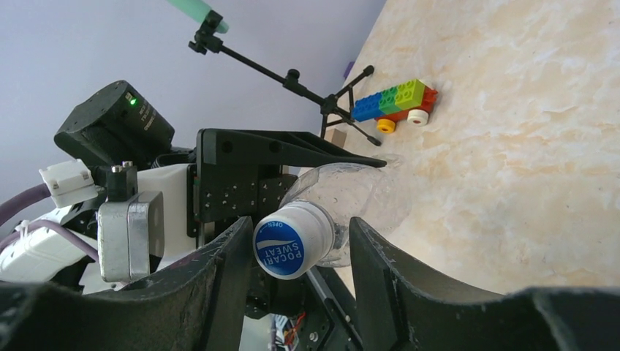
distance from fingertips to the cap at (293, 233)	0.7 in.
